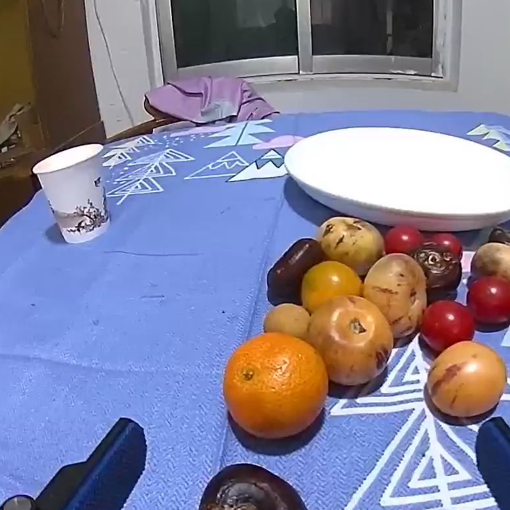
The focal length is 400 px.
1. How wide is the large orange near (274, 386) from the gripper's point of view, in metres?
Approximately 0.045 metres.
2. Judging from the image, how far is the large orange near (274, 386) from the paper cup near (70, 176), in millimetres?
Approximately 286 millimetres.
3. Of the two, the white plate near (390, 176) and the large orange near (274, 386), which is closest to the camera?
The large orange.
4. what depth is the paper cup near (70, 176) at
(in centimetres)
Approximately 29.9 centimetres.
